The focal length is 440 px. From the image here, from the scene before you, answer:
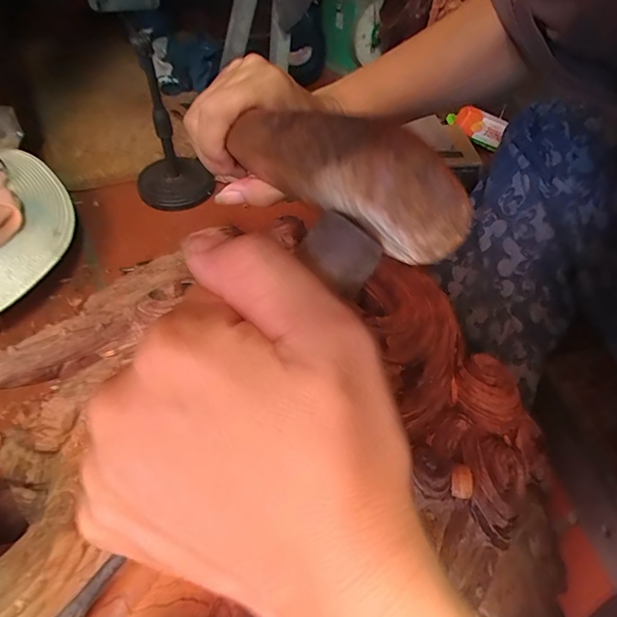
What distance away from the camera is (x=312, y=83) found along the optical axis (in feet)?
3.08

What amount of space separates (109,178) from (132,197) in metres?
0.05

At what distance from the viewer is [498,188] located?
0.49 m

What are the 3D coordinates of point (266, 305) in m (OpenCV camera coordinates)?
(-0.010, -0.001, 0.108)

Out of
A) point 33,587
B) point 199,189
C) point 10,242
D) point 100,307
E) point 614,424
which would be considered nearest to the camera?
point 33,587

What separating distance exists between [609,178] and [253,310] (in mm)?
454

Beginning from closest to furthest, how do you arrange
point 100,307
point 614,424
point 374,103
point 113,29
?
point 100,307, point 374,103, point 614,424, point 113,29

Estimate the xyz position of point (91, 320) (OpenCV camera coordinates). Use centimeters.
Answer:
(-11.9, 0.6, 24.3)

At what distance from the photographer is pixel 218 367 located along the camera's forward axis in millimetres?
102

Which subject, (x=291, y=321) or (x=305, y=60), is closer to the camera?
(x=291, y=321)

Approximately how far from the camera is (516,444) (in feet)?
0.83

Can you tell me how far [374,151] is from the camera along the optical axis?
0.10 meters

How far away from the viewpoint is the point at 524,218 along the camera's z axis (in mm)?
464

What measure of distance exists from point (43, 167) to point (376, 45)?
69.4 cm

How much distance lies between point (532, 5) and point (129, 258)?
50.3cm

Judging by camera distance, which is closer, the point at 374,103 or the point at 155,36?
the point at 374,103

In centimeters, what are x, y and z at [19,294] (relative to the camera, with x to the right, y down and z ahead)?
(-28.8, -1.4, 44.3)

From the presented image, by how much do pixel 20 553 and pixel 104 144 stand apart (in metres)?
0.66

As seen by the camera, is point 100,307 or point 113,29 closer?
point 100,307

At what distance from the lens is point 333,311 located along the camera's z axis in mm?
109

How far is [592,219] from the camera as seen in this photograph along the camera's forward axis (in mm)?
422

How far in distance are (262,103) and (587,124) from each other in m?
0.41

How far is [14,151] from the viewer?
1.798 ft
